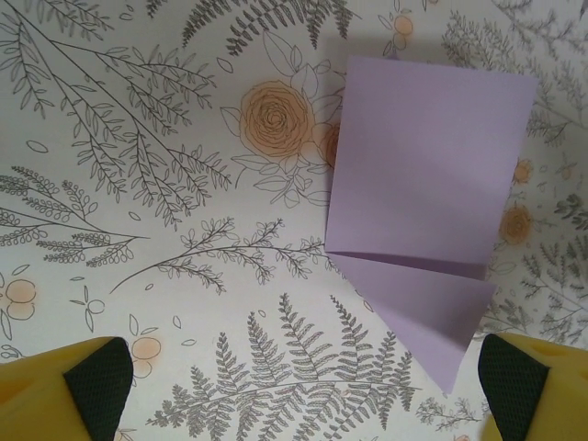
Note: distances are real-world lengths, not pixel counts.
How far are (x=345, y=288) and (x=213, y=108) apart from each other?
0.121 m

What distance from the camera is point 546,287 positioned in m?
0.270

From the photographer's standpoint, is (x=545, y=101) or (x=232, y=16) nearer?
(x=232, y=16)

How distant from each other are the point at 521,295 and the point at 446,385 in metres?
0.090

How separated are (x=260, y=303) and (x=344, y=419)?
9.2 cm

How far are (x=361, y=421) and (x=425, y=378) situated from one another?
0.051 meters

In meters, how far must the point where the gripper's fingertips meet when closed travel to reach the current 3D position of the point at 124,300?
0.109

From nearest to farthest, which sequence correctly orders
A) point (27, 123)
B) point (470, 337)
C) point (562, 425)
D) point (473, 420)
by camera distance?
1. point (562, 425)
2. point (27, 123)
3. point (470, 337)
4. point (473, 420)

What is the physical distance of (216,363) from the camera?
183 millimetres

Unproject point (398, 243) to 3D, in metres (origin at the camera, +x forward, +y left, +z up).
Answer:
(0.206, -0.058, -0.013)

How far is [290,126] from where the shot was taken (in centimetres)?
18.9

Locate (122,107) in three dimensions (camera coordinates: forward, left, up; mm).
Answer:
(160, 78, 51)

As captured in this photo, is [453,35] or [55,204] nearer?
[55,204]

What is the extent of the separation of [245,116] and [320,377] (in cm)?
15.0

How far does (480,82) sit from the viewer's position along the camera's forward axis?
0.179 meters

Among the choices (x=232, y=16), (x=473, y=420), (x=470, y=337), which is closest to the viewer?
(x=232, y=16)

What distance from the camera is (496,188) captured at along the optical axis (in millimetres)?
199

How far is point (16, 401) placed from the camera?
64 mm

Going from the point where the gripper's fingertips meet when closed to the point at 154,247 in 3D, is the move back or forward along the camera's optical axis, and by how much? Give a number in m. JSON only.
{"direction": "forward", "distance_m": 0.075}

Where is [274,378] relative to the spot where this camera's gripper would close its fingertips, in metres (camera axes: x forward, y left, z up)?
(0.101, 0.014, -0.051)

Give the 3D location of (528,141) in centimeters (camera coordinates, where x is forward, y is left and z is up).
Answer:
(25.3, -16.5, 5.7)

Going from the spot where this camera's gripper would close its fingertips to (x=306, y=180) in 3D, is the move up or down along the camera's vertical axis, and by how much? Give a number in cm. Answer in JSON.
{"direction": "up", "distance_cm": 5.6}

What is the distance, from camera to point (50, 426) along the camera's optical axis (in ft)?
0.219

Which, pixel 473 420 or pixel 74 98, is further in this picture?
pixel 473 420

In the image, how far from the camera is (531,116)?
25.2 cm

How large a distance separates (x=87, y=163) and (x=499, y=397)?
0.172 m

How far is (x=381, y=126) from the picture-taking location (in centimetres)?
18.7
